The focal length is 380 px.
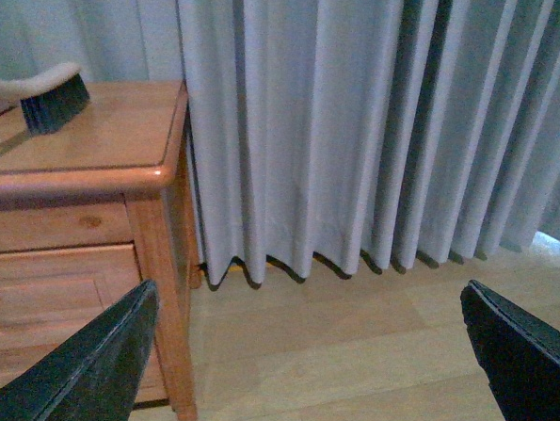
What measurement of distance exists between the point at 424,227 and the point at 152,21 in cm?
81.3

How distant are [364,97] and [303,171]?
197 millimetres

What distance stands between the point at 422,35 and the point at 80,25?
2.026 feet

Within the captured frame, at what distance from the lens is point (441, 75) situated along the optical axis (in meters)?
0.75

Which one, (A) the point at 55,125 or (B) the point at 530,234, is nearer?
(A) the point at 55,125

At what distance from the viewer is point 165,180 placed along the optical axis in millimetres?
392

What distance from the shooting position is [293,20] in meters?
0.70

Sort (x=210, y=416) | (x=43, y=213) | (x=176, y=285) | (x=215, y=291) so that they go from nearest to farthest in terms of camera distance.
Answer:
(x=43, y=213) < (x=176, y=285) < (x=210, y=416) < (x=215, y=291)

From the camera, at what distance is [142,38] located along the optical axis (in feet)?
2.23

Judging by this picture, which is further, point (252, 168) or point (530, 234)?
point (530, 234)

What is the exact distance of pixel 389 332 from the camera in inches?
34.06

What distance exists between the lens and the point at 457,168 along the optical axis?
2.862ft

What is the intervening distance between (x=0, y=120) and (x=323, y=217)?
26.30 inches

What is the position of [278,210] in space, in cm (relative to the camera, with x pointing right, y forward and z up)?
(-0.4, 89.7, 0.0)

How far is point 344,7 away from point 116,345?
2.447ft

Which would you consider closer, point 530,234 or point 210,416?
point 210,416

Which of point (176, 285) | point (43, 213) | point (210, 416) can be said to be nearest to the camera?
point (43, 213)

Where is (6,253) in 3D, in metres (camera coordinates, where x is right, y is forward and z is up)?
(-0.319, 0.429, -0.051)

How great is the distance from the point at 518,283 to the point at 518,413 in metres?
1.12

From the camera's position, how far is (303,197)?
84.2 cm

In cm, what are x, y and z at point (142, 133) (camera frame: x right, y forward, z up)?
(-17.0, 46.0, 9.5)

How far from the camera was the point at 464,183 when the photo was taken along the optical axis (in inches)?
34.89

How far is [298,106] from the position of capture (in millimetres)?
779
